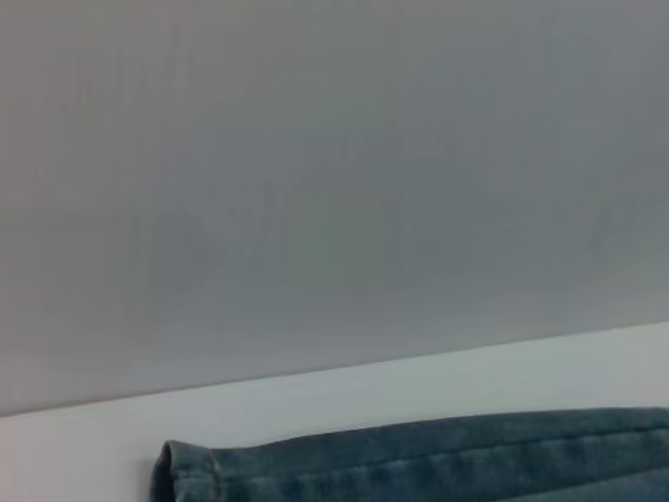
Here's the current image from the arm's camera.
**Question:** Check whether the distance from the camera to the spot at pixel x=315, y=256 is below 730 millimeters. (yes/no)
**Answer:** yes

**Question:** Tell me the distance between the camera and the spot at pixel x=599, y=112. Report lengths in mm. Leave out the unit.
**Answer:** 341

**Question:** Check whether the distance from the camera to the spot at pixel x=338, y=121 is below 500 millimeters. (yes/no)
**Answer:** yes

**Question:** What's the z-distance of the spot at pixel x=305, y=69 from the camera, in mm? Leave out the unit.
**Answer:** 282

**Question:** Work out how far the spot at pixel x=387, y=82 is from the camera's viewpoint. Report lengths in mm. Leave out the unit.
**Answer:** 296

